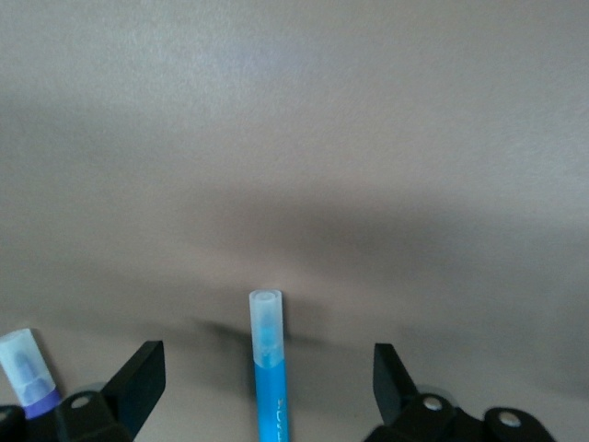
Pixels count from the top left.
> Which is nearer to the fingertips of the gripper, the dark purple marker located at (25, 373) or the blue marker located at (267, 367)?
blue marker
